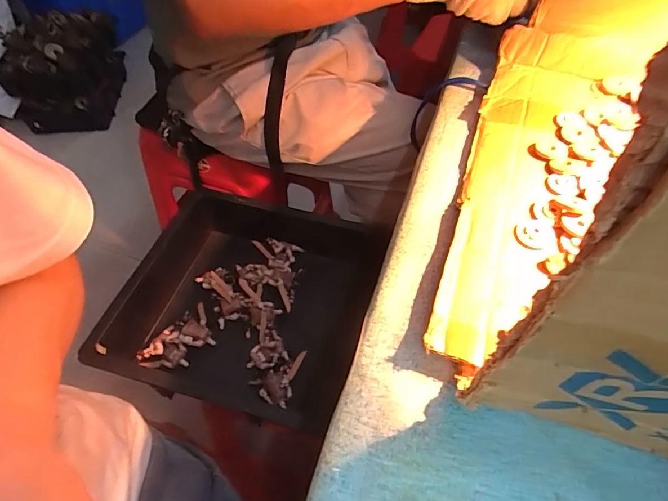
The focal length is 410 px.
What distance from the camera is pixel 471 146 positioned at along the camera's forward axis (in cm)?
38.6

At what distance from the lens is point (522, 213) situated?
0.331 metres

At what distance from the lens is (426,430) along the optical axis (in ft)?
0.799

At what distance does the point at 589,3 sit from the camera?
1.275 ft

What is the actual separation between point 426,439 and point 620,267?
0.534 ft

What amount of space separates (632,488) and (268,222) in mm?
548

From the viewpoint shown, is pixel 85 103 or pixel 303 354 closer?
pixel 303 354

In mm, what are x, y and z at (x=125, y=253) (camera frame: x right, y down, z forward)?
(-643, 10, 1257)

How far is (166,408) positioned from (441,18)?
3.840 feet

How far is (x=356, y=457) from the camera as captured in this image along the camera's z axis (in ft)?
0.770

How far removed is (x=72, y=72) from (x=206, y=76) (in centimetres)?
119.9

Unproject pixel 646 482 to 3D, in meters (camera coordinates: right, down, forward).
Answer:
(0.173, 0.128, 0.226)

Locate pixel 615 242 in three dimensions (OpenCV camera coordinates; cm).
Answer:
(7.5, -0.2, 11.0)

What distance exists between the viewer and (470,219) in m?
0.328

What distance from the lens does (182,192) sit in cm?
88.6

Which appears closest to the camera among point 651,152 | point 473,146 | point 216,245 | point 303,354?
point 651,152

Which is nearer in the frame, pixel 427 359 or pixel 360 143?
pixel 427 359

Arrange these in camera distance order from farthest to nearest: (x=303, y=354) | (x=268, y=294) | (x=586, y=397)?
(x=268, y=294), (x=303, y=354), (x=586, y=397)

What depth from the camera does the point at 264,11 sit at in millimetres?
409

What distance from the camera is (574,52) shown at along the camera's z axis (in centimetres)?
41.7

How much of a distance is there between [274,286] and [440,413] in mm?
425

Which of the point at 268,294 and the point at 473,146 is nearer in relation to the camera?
the point at 473,146

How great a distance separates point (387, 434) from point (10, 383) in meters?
0.197
